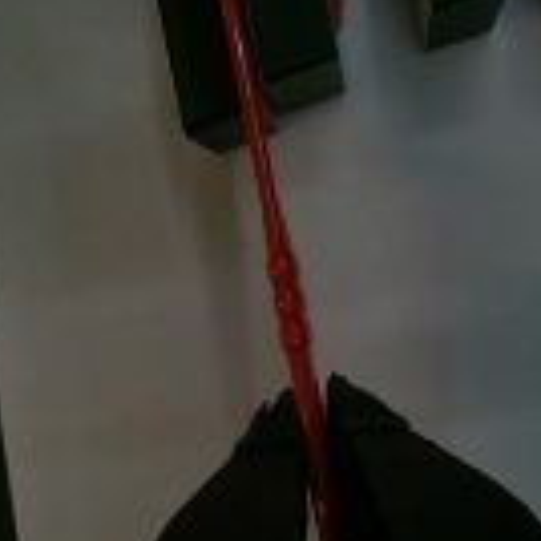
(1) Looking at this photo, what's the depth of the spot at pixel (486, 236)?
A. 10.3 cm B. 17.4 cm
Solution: B. 17.4 cm
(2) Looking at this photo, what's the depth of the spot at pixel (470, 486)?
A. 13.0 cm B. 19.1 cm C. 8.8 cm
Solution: C. 8.8 cm
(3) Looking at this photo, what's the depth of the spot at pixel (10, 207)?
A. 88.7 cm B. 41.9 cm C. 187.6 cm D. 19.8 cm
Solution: D. 19.8 cm
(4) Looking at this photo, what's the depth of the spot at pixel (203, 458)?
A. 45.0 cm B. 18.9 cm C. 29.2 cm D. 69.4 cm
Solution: B. 18.9 cm
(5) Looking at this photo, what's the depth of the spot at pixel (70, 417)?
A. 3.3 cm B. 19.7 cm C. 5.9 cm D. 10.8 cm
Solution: B. 19.7 cm
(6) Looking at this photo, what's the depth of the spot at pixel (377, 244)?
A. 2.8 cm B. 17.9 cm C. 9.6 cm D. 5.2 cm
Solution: B. 17.9 cm
